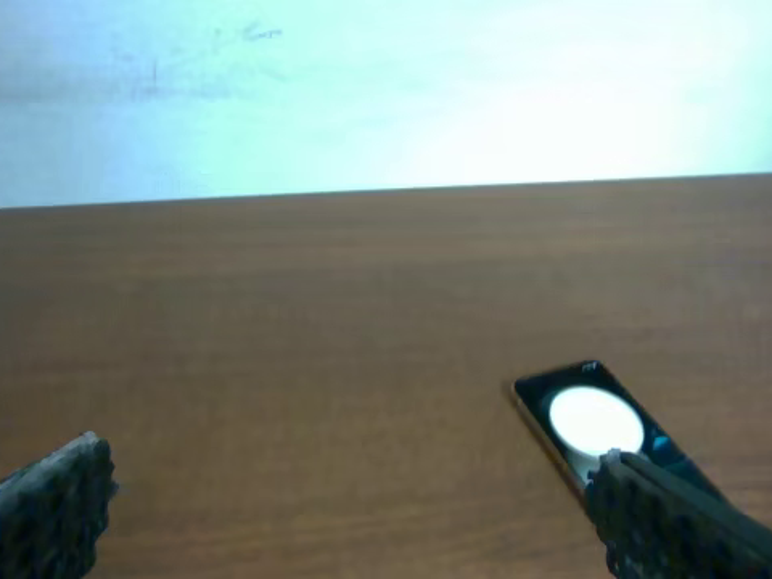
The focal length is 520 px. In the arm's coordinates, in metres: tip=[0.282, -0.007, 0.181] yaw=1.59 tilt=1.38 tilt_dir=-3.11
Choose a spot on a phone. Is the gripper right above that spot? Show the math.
Phone: at (584, 417)
Going straight down, the gripper lands: below the picture
Offset right in the picture ≈ 0.136 m
Offset up in the picture ≈ 0.164 m
Picture right, in the arm's axes = (cos(yaw), sin(yaw)) = (cos(1.59), sin(1.59)) = (-0.019, 1.000)
Picture up, in the arm's axes = (-sin(yaw), cos(yaw)) = (-1.000, -0.019)
Move = offset right · picture right + offset up · picture up = 0.136 · (-0.019, 1.000) + 0.164 · (-1.000, -0.019) = (-0.167, 0.133) m
Target = tip + move = (0.282, -0.007) + (-0.167, 0.133) = (0.115, 0.126) m
Distance to move = √((-0.167)² + 0.133²) = 0.213 m
Lined up (within 0.02 m)? 0.213 ≥ 0.02, so no
